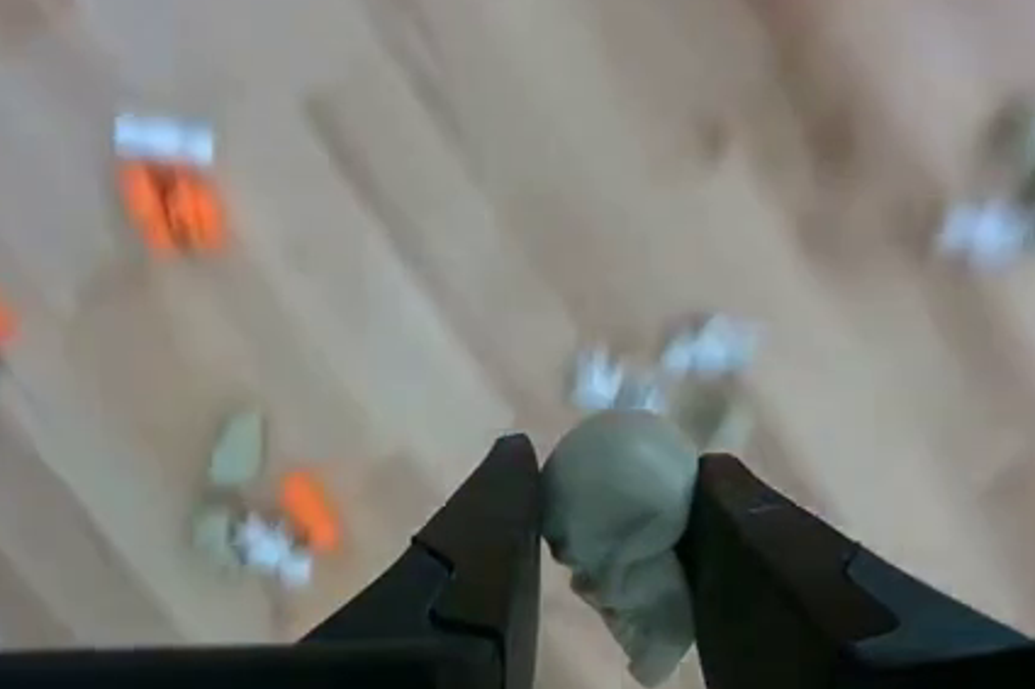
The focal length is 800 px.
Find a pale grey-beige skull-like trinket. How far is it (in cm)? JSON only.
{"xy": [622, 527], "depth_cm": 9.8}
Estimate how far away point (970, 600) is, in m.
0.333
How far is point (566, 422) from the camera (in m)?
0.326
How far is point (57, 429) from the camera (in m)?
0.333
